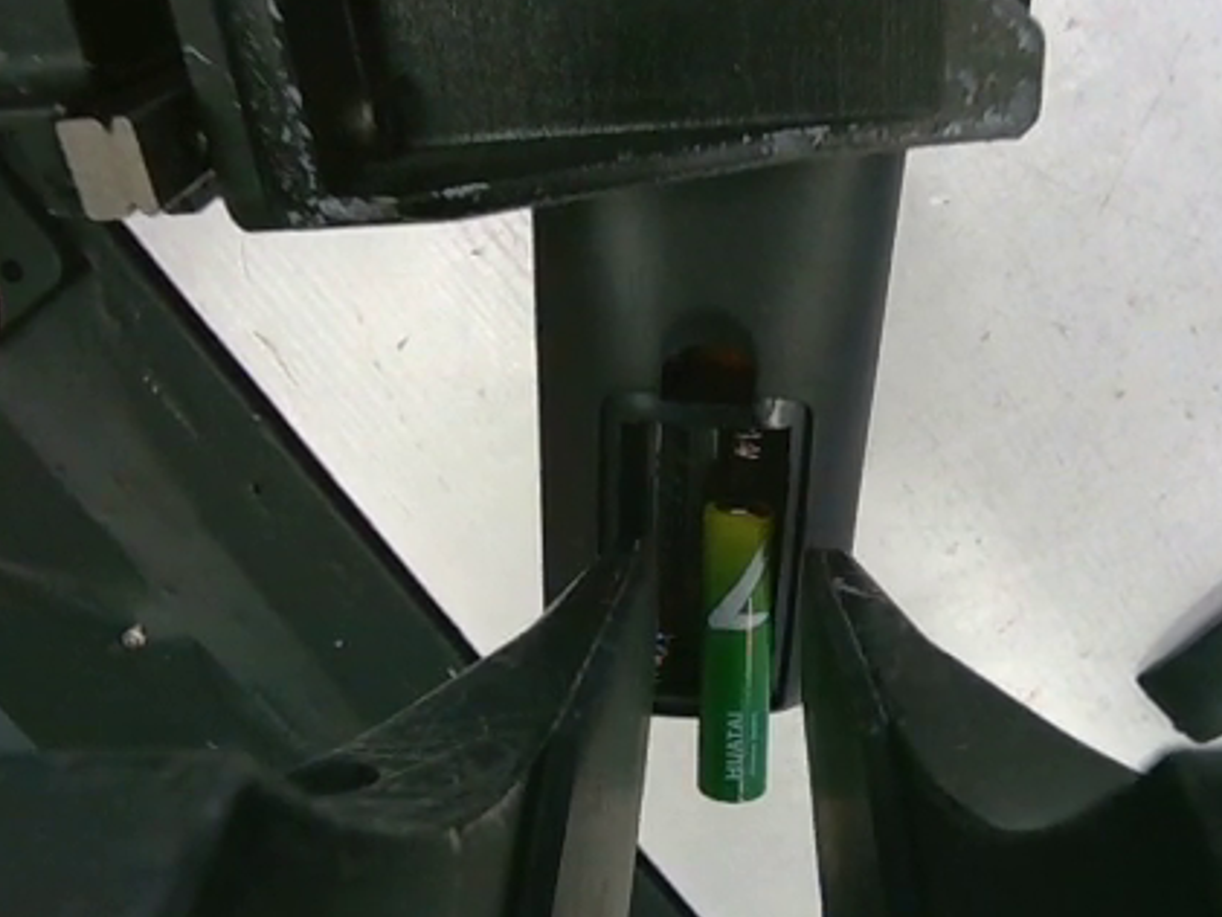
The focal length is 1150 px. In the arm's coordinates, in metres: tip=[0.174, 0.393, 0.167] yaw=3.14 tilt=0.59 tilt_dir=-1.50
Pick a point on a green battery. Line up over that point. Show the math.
Green battery: at (735, 532)
Spot straight below the gripper: (726, 544)
Gap right in the image ≈ 0.002 m
Gap up in the image ≈ 0.002 m
Image right, in the arm's axes = (cos(yaw), sin(yaw)) = (cos(3.14), sin(3.14)) = (-1.000, 0.002)
Image up, in the arm's axes = (-sin(yaw), cos(yaw)) = (-0.002, -1.000)
Move = gap right × image right + gap up × image up = 0.002 × (-1.000, 0.002) + 0.002 × (-0.002, -1.000) = (-0.002, -0.002) m
New position = tip + move = (0.174, 0.393) + (-0.002, -0.002) = (0.172, 0.391) m
Distance to move = √((-0.002)² + (-0.002)²) = 0.003 m
Already lined up (within 0.02 m)? 0.003 < 0.02, so yes
